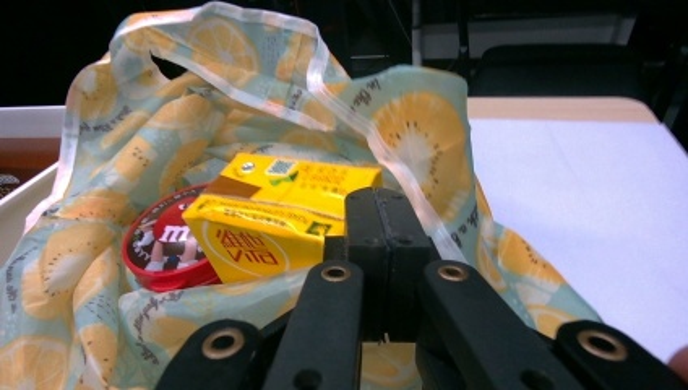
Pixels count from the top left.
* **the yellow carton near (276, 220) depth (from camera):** 4.6 inches
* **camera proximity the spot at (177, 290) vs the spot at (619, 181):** the spot at (177, 290)
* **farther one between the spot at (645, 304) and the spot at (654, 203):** the spot at (654, 203)
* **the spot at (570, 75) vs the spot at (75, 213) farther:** the spot at (570, 75)
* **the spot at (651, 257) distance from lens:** 8.2 inches
